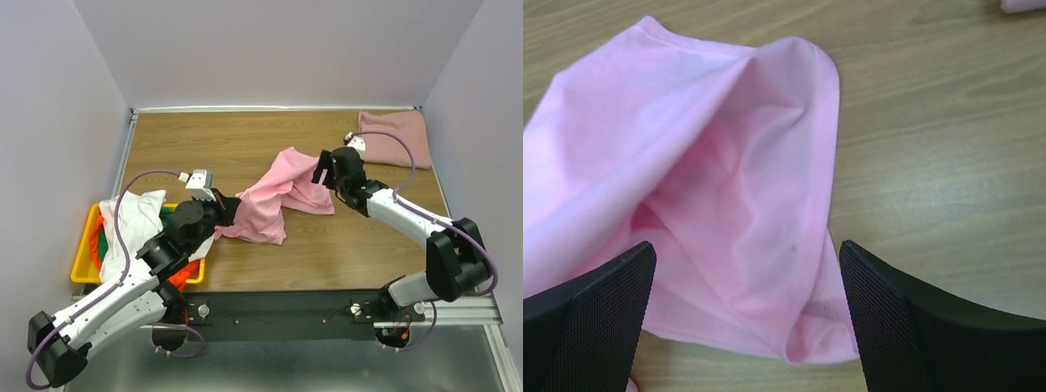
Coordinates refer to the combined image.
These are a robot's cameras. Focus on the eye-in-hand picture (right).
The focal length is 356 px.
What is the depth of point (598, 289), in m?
0.100
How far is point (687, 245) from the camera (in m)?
0.261
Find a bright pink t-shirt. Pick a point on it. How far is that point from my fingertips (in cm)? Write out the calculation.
Where the fingertips would meet: at (745, 249), depth ≈ 14.9 cm
Bright pink t-shirt: at (730, 155), depth ≈ 25.9 cm
Ahead = object depth − fingertip depth = 25.9 − 14.9 = 11.0 cm
Right of the fingertips ≈ -1.5 cm
Down from the fingertips ≈ -5.4 cm
Total distance = √(ahead² + right² + down²) = √(11.0² + (-1.5)² + (-5.4)²) = 12.3 cm
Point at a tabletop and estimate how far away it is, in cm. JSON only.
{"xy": [937, 119], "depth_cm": 23.3}
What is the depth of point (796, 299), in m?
0.243
